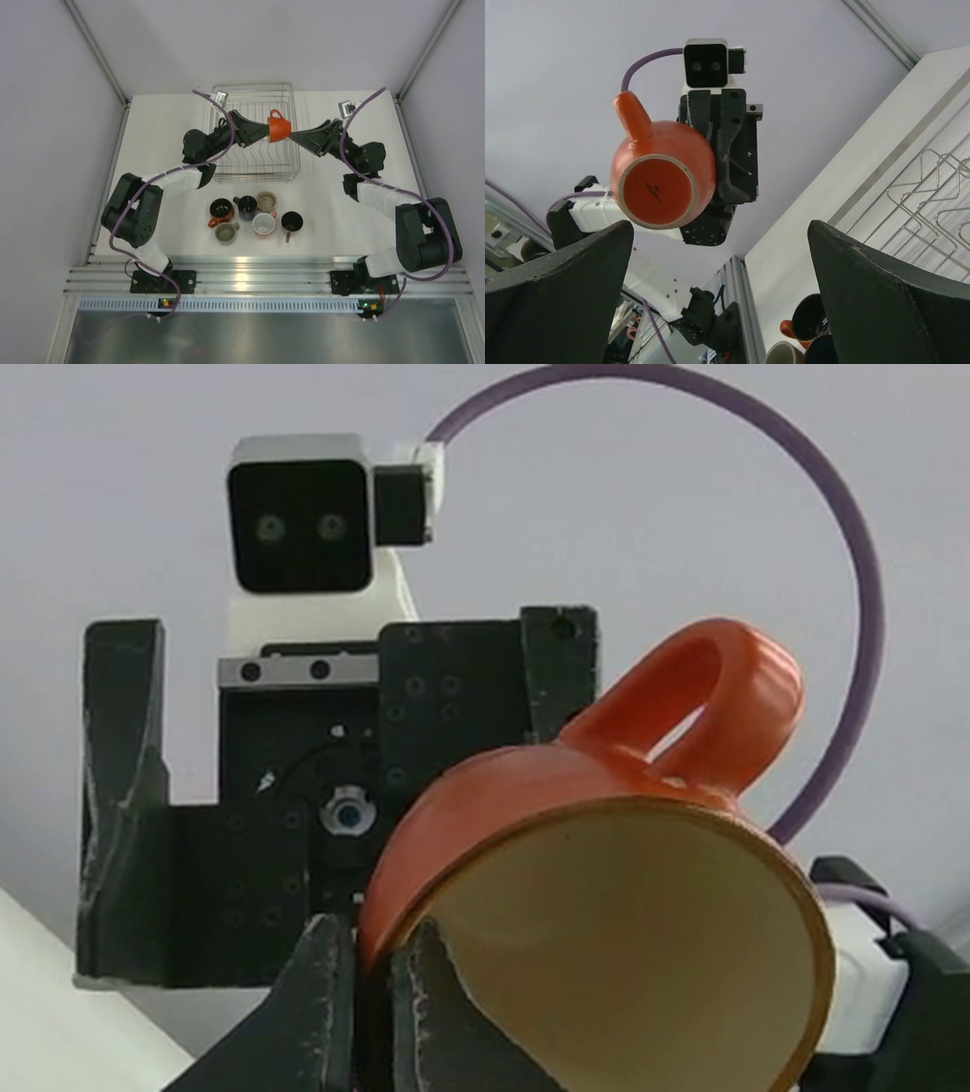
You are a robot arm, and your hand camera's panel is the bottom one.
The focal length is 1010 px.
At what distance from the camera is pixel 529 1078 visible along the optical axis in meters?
0.086

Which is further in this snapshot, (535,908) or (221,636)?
(221,636)

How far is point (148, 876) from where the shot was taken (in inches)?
8.84

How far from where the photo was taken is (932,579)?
768mm

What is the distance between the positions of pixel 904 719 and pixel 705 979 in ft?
2.329

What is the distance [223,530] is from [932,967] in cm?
49.4

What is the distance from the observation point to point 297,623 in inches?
11.70

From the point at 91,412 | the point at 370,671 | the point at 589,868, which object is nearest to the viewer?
the point at 589,868

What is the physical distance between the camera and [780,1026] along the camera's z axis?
5.64 inches

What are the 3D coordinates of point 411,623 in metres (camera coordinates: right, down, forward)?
(-0.021, -0.029, 0.287)

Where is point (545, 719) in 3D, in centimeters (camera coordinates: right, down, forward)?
(1.5, -0.2, 26.3)

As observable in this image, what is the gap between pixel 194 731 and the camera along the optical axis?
0.709m

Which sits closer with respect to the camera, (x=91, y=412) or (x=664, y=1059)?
(x=664, y=1059)

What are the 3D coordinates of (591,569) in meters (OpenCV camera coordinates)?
(0.072, -0.109, 0.724)

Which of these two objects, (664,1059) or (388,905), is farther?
(664,1059)

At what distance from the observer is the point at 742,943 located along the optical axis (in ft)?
0.471

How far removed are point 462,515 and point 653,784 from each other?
1.934 feet

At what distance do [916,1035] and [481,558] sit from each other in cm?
41.1

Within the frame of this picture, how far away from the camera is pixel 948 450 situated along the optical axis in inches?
29.23

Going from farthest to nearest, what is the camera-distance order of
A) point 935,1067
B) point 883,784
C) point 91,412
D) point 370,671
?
1. point 883,784
2. point 91,412
3. point 935,1067
4. point 370,671

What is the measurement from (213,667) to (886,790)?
519 mm

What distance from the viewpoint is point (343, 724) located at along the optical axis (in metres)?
0.292

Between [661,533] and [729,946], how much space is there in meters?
0.609
